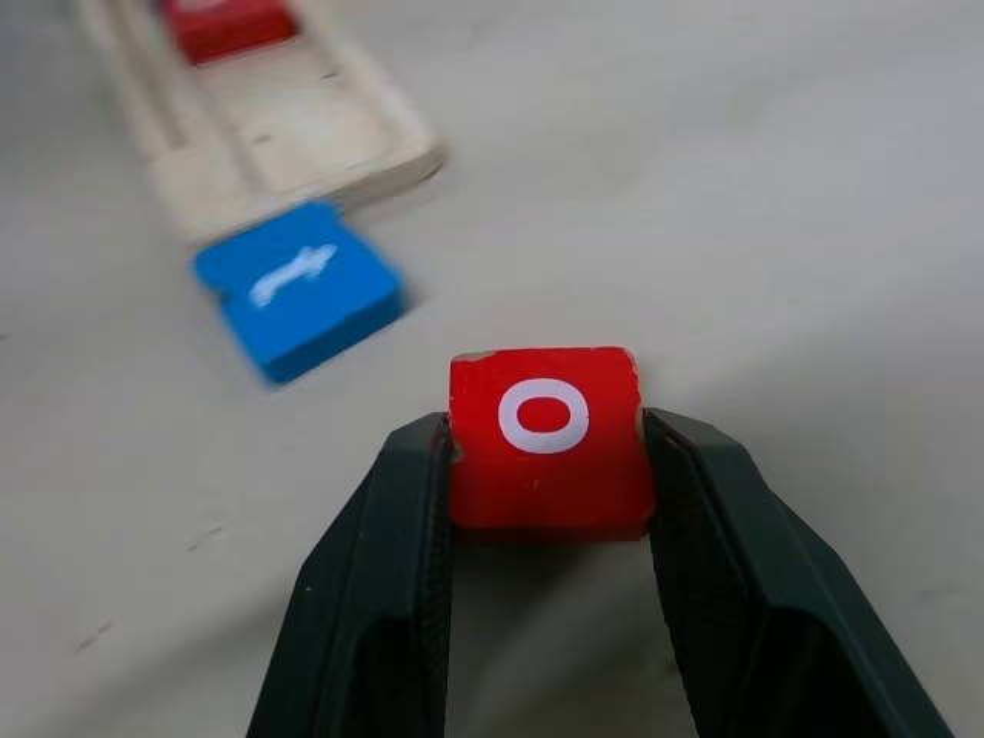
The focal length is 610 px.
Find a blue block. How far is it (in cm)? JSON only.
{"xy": [302, 288], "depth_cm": 11.6}
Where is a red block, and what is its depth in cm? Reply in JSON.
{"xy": [551, 465], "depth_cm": 8.9}
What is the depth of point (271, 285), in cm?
11.6
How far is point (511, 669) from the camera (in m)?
0.086
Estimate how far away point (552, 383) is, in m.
0.098
